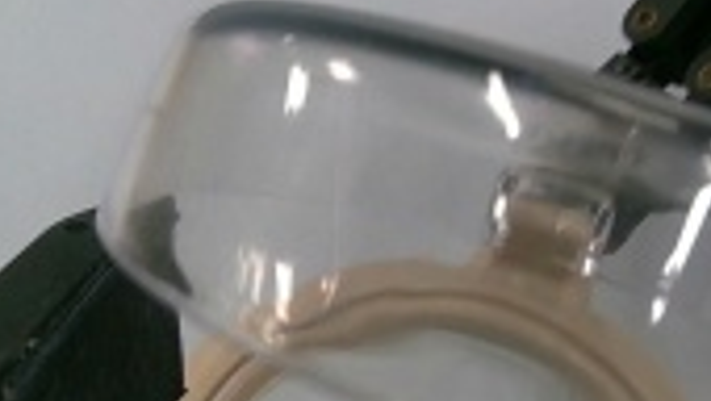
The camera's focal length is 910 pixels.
The spot at pixel [35, 215] sits 0.25m from the camera.
In the real scene, the spot at pixel [499, 10] and the spot at pixel [31, 361] are separated by 0.26m, point to point.
The camera is separated from the spot at pixel [462, 2] by 0.32m.
